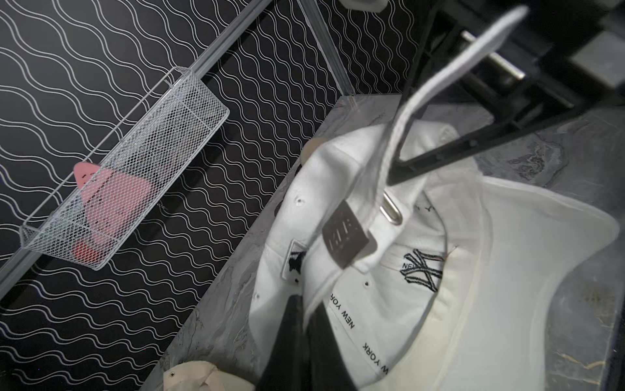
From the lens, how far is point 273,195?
73.3 centimetres

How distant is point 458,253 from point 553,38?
165 mm

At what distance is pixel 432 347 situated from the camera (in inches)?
7.50

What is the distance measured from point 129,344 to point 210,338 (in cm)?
23.1

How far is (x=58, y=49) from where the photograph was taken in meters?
0.398

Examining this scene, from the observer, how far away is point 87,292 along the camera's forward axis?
505 mm

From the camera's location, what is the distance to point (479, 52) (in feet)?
0.289

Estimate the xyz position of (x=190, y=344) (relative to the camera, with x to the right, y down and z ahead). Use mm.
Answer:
(-316, 404, 589)

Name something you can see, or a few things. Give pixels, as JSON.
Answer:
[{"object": "metal buckle", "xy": [348, 234]}, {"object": "strap", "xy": [439, 77]}]

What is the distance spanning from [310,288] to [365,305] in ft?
0.408

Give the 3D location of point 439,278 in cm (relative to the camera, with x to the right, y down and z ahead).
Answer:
(12.2, 8.0, 20.1)

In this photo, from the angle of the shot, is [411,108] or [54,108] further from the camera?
[54,108]

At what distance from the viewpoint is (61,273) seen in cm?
46.8

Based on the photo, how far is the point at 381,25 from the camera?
610 mm

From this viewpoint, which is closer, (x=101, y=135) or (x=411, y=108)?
(x=411, y=108)

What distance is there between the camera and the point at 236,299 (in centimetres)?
58.9

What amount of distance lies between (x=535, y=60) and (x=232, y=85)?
0.629 metres

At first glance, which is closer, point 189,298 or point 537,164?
point 537,164
